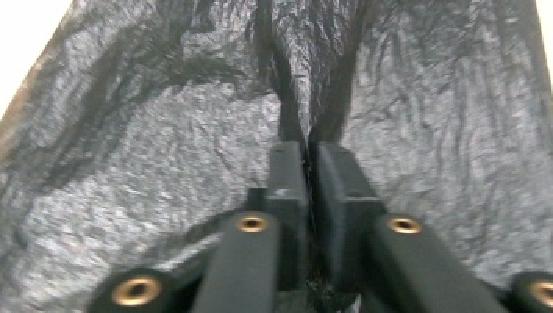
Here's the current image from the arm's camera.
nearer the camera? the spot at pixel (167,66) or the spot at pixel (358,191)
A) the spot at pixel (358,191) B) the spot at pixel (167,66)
A
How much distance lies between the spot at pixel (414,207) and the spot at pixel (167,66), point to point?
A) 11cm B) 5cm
A
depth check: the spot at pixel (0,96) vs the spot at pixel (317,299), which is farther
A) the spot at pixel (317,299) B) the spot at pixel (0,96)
B
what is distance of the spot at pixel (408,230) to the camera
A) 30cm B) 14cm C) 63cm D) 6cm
D
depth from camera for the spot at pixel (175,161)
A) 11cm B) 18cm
A
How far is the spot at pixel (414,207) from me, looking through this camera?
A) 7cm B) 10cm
B
